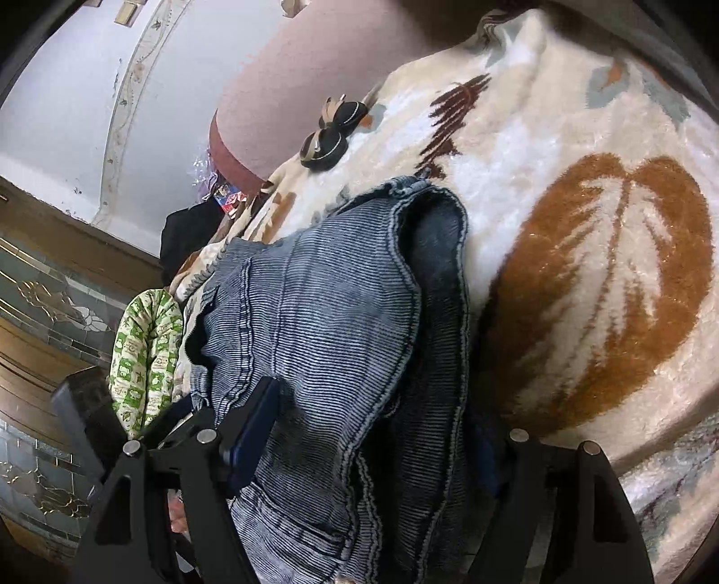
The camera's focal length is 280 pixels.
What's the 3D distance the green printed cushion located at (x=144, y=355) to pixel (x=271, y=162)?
473mm
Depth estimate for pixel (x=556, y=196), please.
103mm
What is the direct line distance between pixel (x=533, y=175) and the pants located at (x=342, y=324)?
128mm
